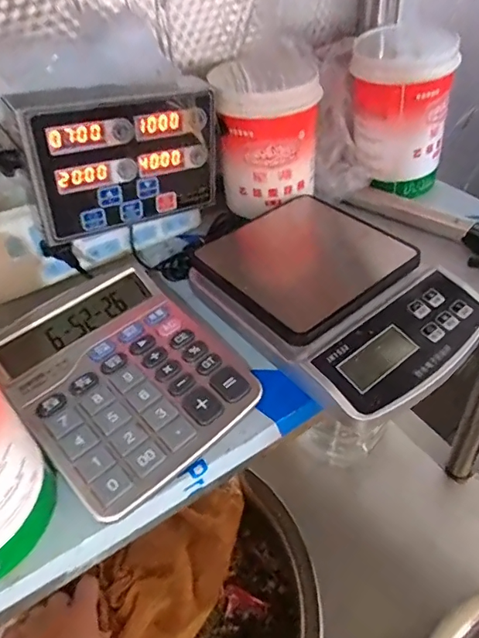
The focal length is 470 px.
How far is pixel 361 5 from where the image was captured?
50.0 cm

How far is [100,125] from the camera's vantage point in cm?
36.2

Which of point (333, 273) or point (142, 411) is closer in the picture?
point (142, 411)

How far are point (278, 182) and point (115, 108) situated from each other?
168mm

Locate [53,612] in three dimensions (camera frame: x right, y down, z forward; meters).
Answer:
(-0.179, 0.283, 0.477)

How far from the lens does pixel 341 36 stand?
1.701ft

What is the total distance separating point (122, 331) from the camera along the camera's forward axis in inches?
15.17

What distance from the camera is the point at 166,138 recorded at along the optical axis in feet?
1.309

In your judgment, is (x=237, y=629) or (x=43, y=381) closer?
(x=43, y=381)

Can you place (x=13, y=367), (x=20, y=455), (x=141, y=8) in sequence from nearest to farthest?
(x=20, y=455) < (x=13, y=367) < (x=141, y=8)

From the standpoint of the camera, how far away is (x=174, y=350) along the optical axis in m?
0.372

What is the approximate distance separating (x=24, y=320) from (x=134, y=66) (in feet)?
0.741

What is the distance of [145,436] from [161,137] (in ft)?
0.795

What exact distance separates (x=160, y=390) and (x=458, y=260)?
0.325 meters

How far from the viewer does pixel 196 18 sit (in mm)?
575

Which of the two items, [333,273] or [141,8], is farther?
[333,273]

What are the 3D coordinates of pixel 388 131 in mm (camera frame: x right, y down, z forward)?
(159, -200, 485)

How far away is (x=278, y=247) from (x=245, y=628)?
1.648 ft

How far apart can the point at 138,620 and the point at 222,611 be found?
131mm

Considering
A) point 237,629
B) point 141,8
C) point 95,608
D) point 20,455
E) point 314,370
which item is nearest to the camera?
point 20,455

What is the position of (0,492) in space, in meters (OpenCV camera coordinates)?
(-0.126, 0.091, 0.261)

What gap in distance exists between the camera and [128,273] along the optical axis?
1.345 feet

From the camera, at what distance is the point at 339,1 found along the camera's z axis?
1.640 ft
